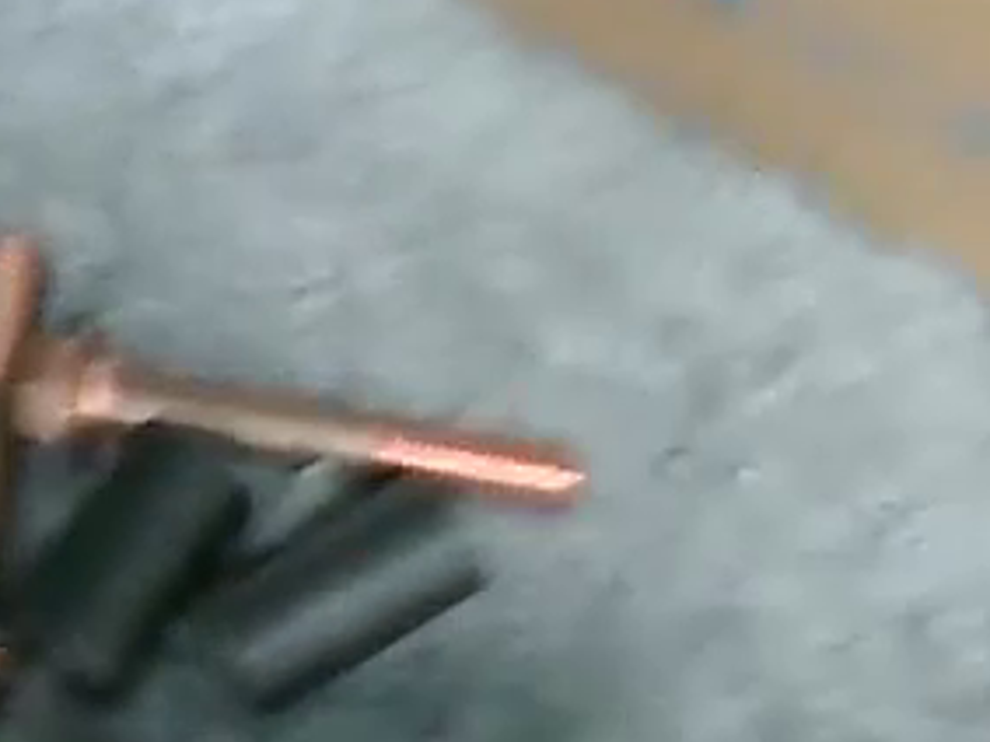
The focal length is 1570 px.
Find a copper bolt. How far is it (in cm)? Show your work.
Position in the image: (78, 390)
Opposite edges: (20, 382), (571, 453)
Apparent span = √((571 - 20)² + (453 - 382)²) = 556 px
True span ≈ 7.3 cm
Depth = focal length · true span / apparent span = 1570 · 7.3 / 556 = 20.6 cm
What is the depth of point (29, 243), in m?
0.223
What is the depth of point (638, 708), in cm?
20.0
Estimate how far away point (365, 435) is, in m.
0.208
